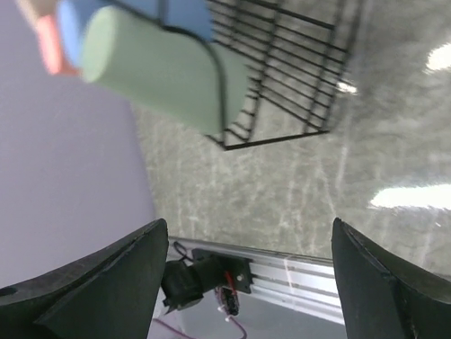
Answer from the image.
Between the blue cup at pixel 188,12 and the matte pale-green tumbler at pixel 160,68, the closer to the fingers is the matte pale-green tumbler.
